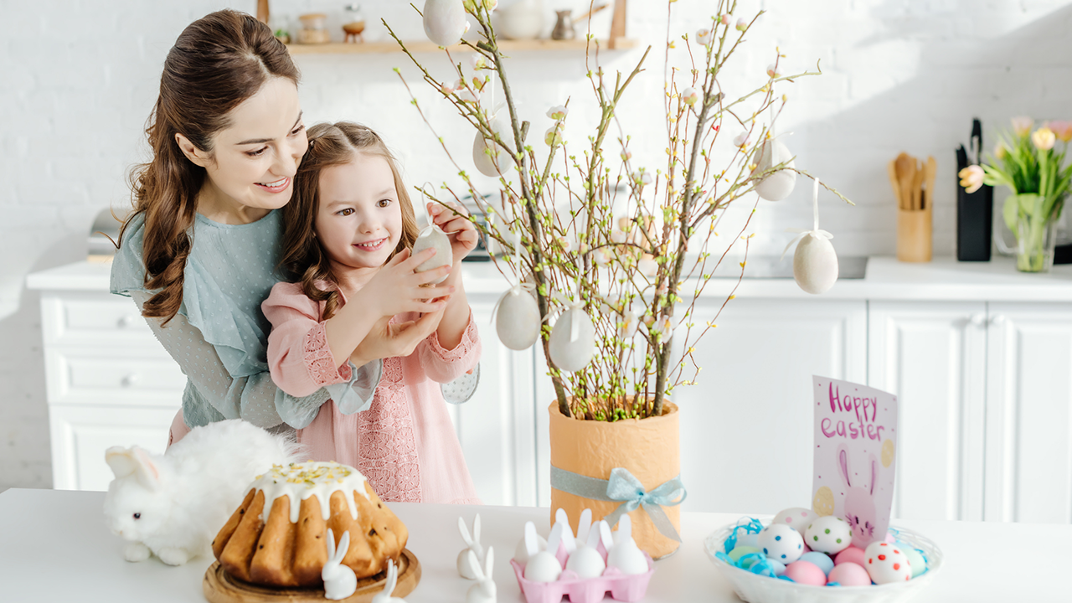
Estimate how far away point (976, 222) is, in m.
2.46
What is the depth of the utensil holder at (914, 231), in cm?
249.8
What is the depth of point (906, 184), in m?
2.53
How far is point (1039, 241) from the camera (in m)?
2.26
